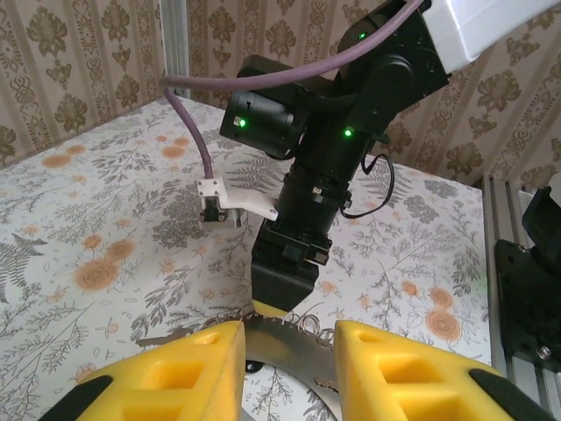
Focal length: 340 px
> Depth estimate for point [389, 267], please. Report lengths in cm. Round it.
45 cm, roughly.
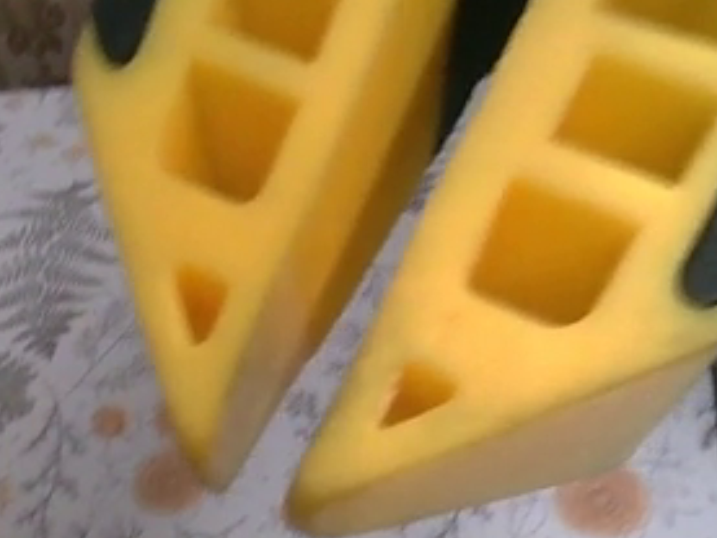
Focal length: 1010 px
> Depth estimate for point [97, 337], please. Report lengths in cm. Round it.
57 cm, roughly.
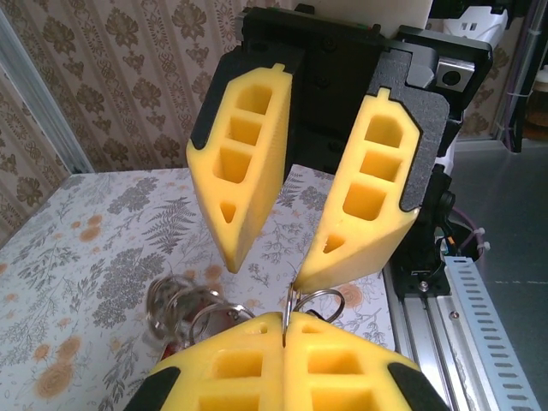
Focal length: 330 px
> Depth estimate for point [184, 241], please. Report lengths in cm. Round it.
59 cm, roughly.
